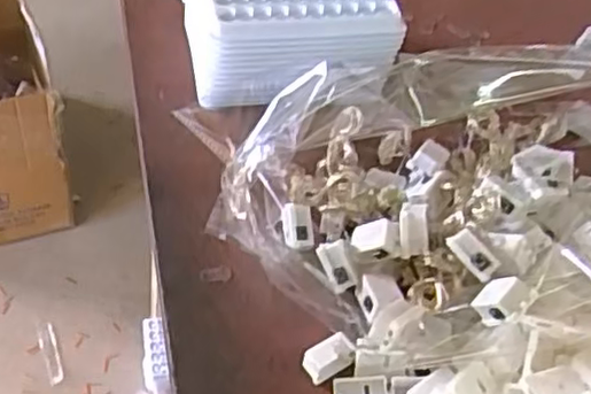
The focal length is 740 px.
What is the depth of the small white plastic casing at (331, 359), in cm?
39.0
